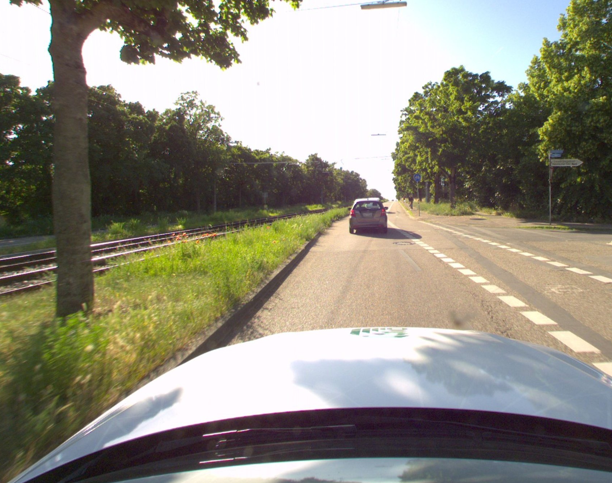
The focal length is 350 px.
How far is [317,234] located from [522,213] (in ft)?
44.1

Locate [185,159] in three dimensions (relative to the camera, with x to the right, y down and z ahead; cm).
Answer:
(-1254, -881, 4015)

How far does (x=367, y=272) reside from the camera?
707cm

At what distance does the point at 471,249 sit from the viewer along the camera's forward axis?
931 centimetres

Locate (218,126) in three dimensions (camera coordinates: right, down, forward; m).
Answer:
(-10.43, -14.15, 44.92)

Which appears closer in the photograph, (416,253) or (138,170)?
(416,253)

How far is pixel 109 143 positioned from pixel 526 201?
122 feet

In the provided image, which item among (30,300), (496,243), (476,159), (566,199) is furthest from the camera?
(476,159)

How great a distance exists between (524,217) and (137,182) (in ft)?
103

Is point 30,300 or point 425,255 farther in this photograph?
point 425,255

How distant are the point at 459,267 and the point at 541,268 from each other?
1676 mm

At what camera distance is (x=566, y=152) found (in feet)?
51.5

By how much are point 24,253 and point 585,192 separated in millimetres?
23597

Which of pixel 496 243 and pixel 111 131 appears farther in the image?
pixel 111 131

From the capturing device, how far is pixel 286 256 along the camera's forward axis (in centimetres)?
852

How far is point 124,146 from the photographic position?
32641 mm

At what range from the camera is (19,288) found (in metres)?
7.47

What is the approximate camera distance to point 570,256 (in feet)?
24.2

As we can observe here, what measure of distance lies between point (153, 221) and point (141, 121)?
8.94m

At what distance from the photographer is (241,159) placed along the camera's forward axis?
54.7 meters

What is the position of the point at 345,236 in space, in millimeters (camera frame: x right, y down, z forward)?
(1600, -199, 13700)

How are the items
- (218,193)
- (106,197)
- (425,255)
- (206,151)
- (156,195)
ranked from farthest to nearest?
(218,193)
(206,151)
(156,195)
(106,197)
(425,255)

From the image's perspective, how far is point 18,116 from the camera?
89.3 feet
